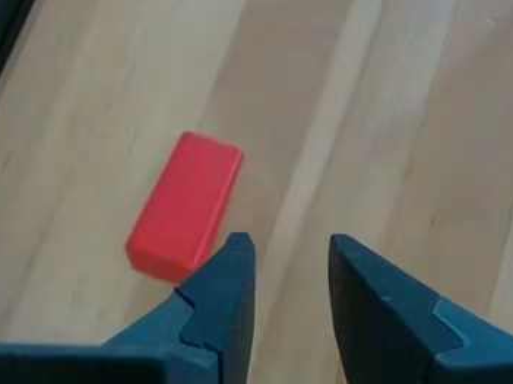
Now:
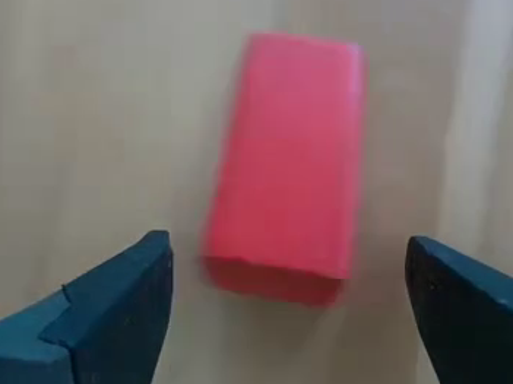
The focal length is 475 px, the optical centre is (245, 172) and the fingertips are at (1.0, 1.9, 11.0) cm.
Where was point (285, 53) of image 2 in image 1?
[199, 145]
